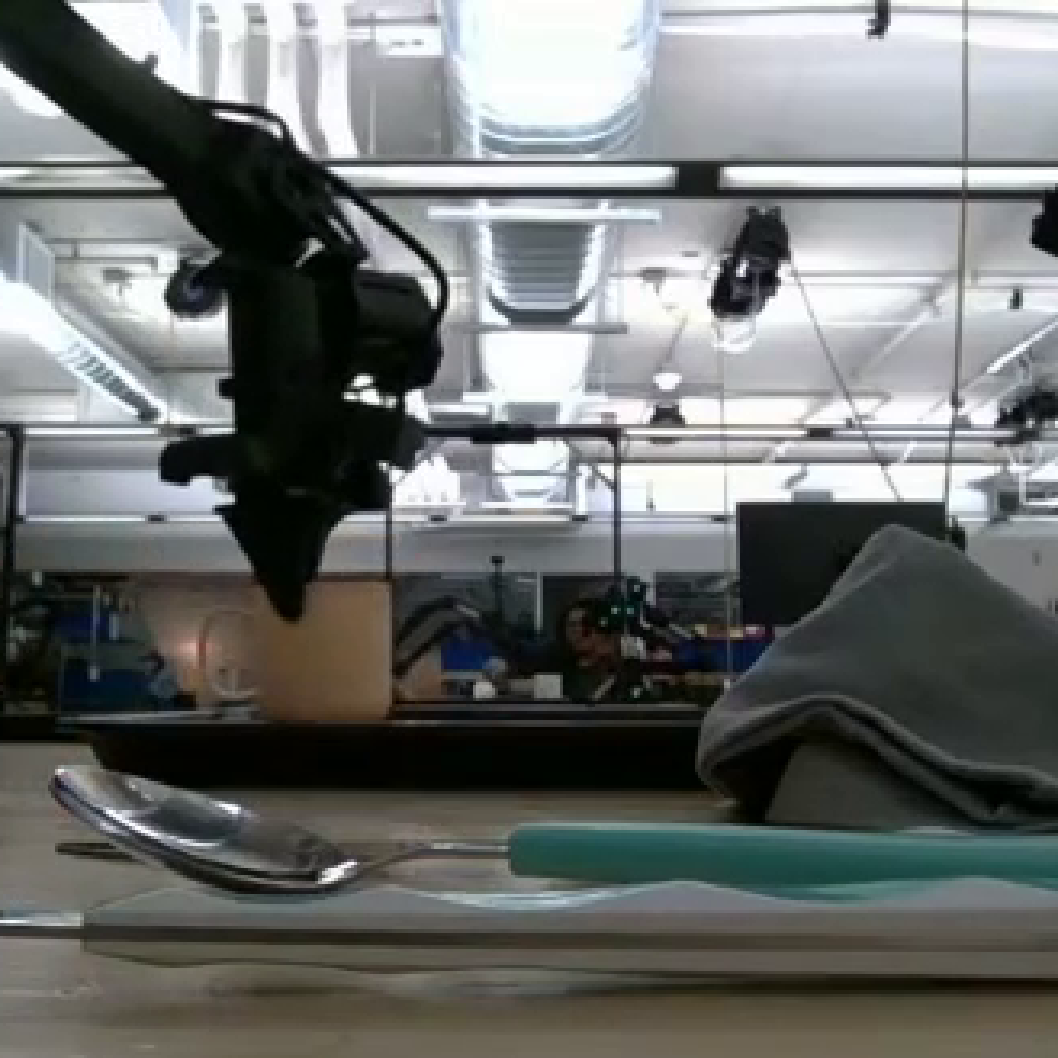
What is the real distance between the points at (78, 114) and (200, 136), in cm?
6.5
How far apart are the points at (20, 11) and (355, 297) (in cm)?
22.4
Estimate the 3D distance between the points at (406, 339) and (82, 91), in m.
0.22
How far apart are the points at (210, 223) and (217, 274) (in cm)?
4.6
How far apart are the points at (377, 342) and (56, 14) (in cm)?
24.0
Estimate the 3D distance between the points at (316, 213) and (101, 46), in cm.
13.9
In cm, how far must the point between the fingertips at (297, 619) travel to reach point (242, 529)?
6.2
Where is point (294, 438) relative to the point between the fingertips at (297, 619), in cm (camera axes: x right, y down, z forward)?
0.5, -10.4, -3.0
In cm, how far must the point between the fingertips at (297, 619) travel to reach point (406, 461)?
11.6
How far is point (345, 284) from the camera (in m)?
0.66
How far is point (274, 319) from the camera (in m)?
0.61
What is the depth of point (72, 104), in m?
0.57
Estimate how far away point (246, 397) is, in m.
0.61
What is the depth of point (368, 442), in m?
0.59
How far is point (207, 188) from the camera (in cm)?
60.3
